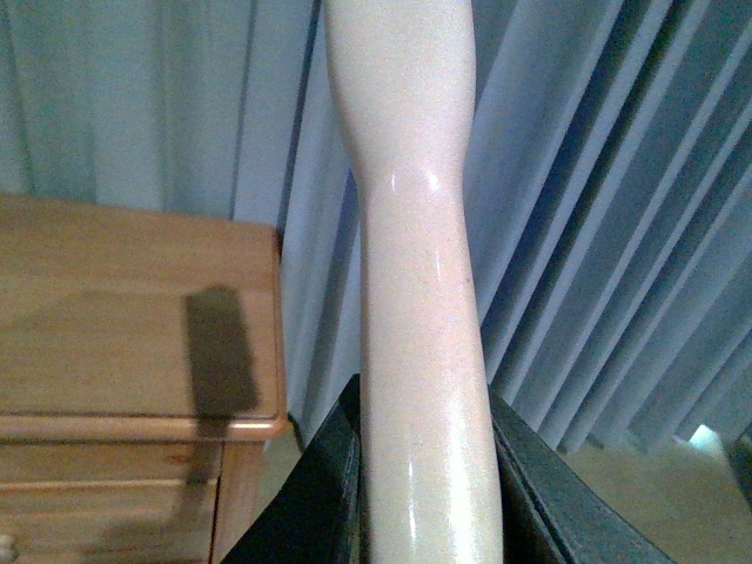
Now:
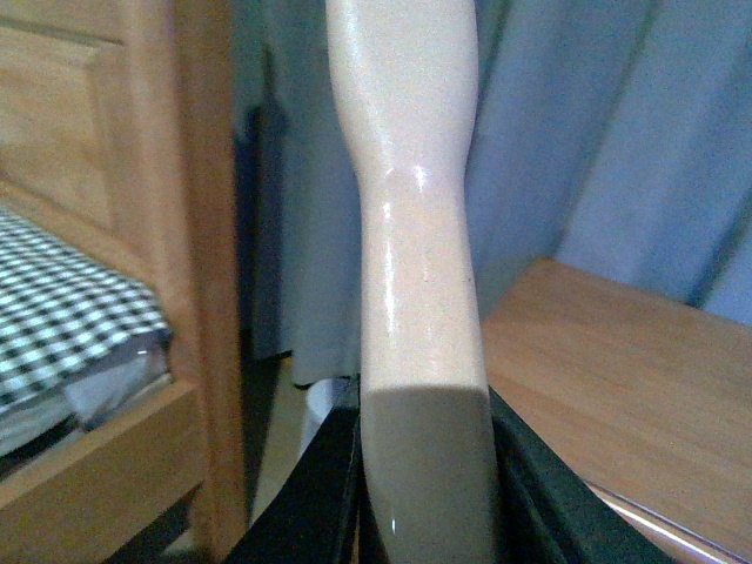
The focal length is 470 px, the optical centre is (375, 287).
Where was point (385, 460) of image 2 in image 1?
moved
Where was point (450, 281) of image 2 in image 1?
moved
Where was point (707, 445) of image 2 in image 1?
out of view
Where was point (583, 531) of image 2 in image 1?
on the gripper
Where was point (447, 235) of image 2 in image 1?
moved
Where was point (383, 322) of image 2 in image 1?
moved
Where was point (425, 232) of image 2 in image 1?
moved
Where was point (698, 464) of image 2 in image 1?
out of view
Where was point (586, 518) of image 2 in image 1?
on the gripper
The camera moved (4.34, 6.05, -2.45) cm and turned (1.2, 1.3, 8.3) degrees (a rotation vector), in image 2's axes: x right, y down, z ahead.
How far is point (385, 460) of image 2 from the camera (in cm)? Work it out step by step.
In image 1: it moved, so can't triangulate
Estimated depth ~ 7.4 cm
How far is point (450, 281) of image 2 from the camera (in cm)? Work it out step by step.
In image 1: it moved, so can't triangulate
Estimated depth ~ 8.7 cm
